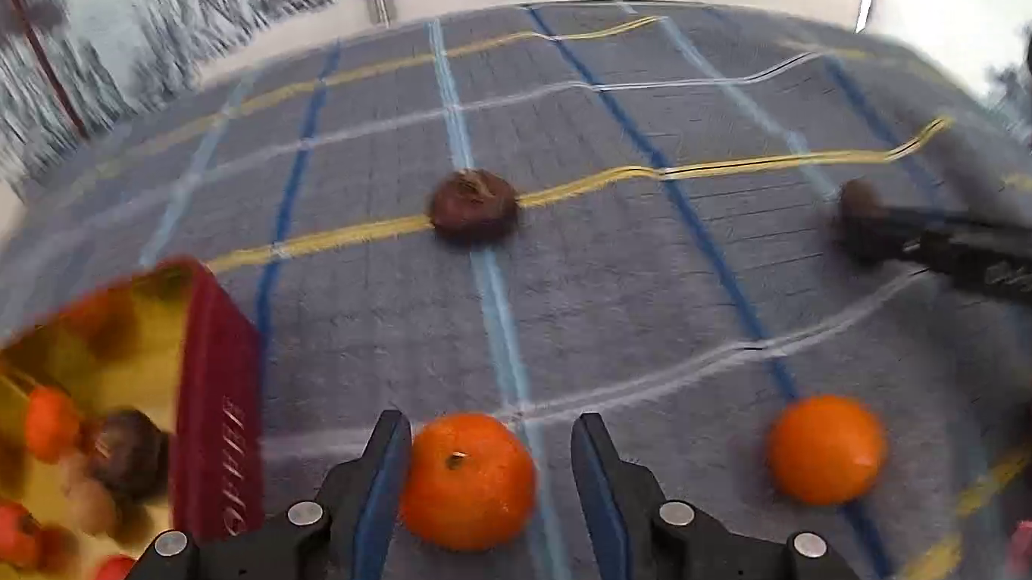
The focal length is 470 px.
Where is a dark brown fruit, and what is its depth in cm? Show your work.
Pixel: (472, 207)
Opposite edges: (429, 207), (517, 207)
Size in pixels = 517 − 429 = 88 px
True size ≈ 3.8 cm
Distance = focal length × true size / size in pixels = 470 × 3.8 / 88 = 20.3 cm
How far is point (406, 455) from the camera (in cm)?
10.6
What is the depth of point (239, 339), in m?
0.170
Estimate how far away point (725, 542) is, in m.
0.066
